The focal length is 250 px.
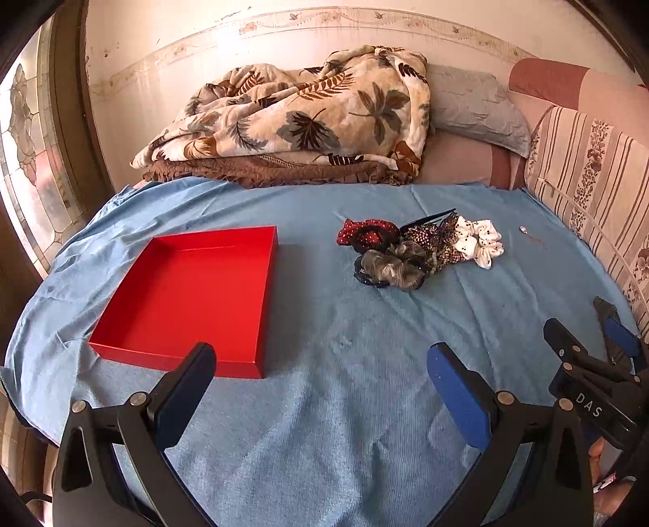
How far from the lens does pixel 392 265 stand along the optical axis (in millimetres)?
279

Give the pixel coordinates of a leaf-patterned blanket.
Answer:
[300, 118]

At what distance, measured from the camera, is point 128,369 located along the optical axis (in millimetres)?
215

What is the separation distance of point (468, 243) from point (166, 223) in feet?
1.944

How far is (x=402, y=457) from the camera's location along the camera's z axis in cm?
16.0

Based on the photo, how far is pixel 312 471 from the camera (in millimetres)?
156

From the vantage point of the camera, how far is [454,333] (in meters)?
0.260

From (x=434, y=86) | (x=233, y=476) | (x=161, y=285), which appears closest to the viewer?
(x=233, y=476)

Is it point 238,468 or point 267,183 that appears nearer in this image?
point 238,468

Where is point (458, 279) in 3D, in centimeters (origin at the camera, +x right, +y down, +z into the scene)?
(19.9, 1.3, 32.9)

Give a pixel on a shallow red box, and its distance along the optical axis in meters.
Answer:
[191, 296], 0.309 meters

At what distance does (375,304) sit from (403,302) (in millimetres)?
37

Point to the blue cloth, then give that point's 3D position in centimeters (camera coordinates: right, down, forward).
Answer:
(345, 385), at (2.2, 11.0, 22.1)

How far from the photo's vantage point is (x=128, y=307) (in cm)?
28.4

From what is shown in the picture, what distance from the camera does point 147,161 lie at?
66.2 cm

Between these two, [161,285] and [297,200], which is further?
[297,200]

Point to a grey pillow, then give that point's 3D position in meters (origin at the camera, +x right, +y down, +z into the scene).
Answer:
(475, 106), at (0.417, -0.453, 0.472)

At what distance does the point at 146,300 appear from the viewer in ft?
0.982

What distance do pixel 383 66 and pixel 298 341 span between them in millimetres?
718

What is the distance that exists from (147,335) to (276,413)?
0.648 feet

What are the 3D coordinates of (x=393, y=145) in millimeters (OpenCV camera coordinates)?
(181, -322, 559)
